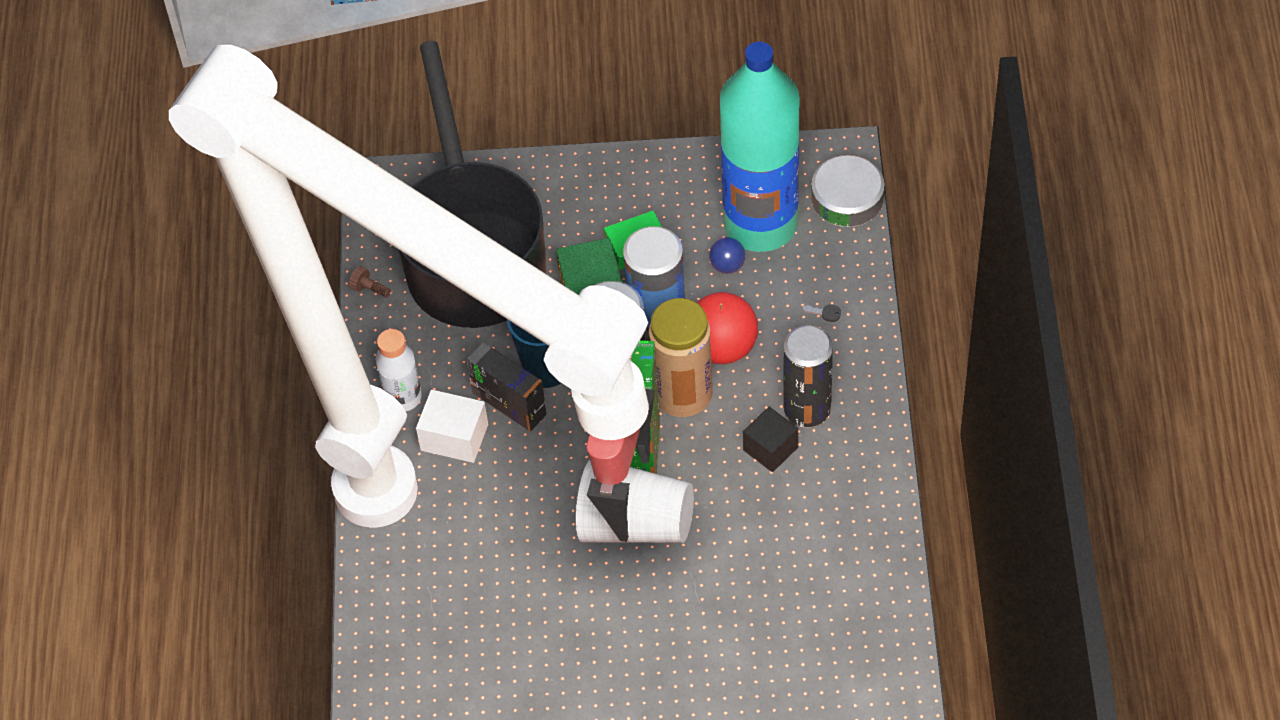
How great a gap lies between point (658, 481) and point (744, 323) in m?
0.358

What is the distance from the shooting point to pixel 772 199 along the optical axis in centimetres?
310.8

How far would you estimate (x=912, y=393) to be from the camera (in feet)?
12.969

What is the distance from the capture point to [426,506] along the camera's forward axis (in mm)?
3023

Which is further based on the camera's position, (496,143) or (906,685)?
(496,143)

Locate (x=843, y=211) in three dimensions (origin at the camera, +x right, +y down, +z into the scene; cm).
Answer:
(23.7, -17.3, 317.7)

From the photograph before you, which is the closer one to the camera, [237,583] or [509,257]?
[509,257]

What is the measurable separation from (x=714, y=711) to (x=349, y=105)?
1.697m

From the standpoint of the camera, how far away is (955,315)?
13.200 ft

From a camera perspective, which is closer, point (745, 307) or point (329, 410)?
point (329, 410)

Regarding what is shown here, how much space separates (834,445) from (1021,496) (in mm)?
319

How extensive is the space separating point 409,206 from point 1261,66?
214.0 cm

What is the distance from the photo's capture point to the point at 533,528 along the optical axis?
3001 mm

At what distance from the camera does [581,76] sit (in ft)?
14.105

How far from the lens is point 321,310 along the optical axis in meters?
2.719

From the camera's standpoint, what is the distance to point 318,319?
8.940 ft

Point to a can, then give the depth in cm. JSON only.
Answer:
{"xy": [847, 190], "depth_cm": 319.0}

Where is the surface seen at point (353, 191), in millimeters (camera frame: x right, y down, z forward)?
(-261, -153, 2485)
